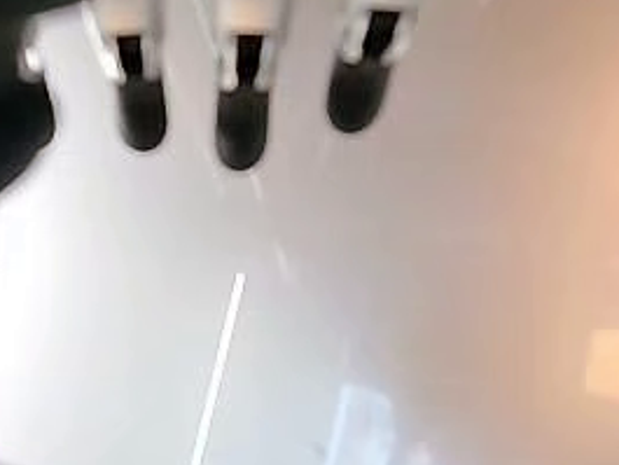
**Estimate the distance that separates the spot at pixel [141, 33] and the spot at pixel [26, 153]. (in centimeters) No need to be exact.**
10

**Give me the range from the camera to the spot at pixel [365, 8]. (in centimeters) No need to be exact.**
15

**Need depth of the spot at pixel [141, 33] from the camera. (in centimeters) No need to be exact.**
16

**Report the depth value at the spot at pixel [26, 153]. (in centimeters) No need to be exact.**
6

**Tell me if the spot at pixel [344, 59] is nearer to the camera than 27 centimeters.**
yes

